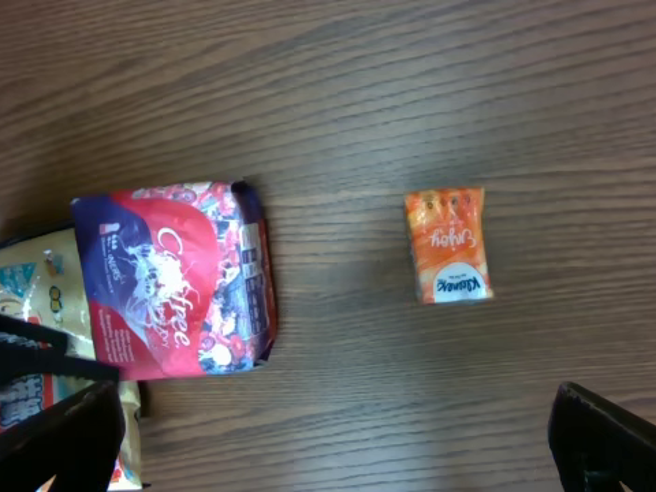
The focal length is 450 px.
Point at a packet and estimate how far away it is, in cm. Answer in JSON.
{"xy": [444, 211], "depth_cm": 28.9}
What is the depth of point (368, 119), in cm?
31.5
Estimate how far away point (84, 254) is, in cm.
29.7
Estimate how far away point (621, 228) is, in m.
0.300
